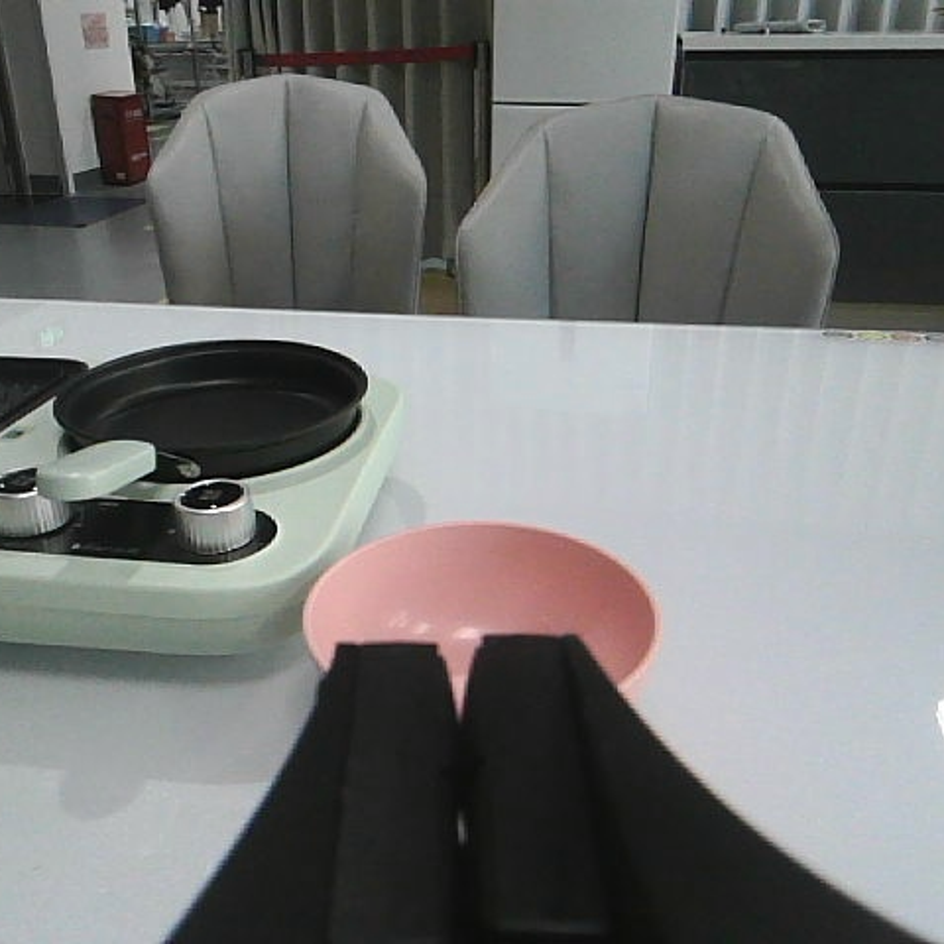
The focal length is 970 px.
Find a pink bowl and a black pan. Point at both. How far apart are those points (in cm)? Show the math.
Pink bowl: pixel (445, 585), depth ≈ 41.4 cm
Black pan: pixel (227, 408), depth ≈ 55.8 cm
Offset across the image ≈ 14.9 cm
Depth offset = 55.8 - 41.4 = 14.4 cm
Distance = √(offset across the image² + depth offset²) = √(14.9² + 14.4²) = 20.7 cm
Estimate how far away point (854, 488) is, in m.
0.581
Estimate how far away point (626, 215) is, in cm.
132.5
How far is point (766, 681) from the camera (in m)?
0.413
